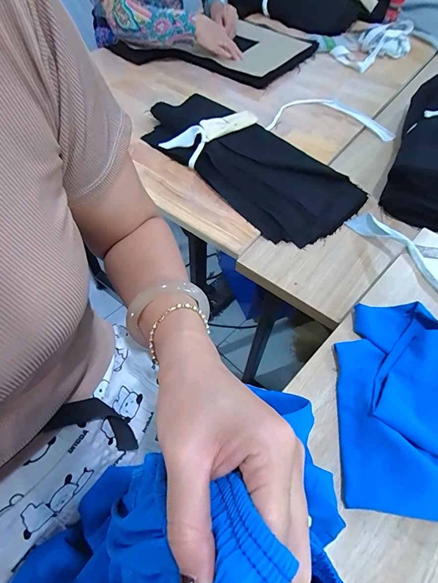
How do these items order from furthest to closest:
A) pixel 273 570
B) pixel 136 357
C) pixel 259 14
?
pixel 259 14 > pixel 136 357 > pixel 273 570

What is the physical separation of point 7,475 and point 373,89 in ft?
3.625

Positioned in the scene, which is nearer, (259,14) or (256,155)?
(256,155)

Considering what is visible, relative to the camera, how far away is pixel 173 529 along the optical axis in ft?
0.473

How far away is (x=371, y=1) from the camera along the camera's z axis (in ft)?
3.813

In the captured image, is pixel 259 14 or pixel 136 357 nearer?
pixel 136 357

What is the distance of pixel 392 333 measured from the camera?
43.9 centimetres

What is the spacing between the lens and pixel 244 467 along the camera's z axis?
5.98 inches

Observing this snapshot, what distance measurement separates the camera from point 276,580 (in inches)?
5.02

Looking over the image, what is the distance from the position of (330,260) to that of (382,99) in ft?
1.875

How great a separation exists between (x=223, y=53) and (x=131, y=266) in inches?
33.89

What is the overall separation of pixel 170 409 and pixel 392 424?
287mm

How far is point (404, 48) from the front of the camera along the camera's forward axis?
1028 millimetres

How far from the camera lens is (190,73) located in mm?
944

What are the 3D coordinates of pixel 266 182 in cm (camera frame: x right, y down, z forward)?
(8.9, -20.6, 62.5)

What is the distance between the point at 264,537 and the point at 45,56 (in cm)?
25.6

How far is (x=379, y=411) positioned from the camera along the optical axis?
1.177 ft

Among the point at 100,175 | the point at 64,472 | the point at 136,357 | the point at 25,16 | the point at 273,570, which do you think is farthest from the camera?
the point at 136,357

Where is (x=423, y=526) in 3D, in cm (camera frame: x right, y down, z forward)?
(19.9, 22.9, 33.0)

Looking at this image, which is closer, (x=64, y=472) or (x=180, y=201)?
(x=64, y=472)

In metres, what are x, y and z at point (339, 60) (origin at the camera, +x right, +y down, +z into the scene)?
(0.359, -0.692, 0.995)

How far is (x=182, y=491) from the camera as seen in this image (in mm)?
149

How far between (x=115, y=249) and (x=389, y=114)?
3.117ft
